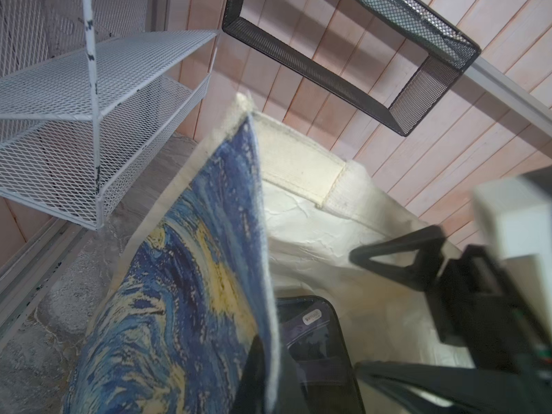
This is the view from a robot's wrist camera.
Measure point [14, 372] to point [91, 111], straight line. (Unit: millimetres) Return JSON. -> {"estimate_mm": 268}
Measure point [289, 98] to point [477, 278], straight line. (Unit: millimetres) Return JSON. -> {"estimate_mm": 450}
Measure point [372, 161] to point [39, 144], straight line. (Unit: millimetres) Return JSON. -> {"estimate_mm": 602}
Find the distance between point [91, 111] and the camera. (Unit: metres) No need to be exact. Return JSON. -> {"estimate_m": 0.13}
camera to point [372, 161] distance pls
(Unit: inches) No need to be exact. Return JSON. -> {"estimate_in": 23}
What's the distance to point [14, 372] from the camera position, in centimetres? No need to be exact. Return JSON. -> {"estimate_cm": 22}
